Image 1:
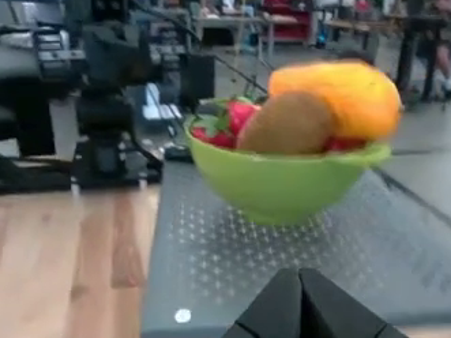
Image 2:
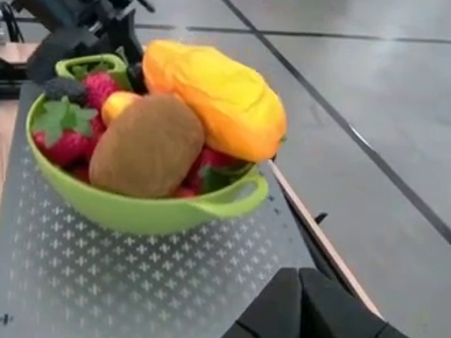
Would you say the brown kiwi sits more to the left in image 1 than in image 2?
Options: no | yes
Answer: no
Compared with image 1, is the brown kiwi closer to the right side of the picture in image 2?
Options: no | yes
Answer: no
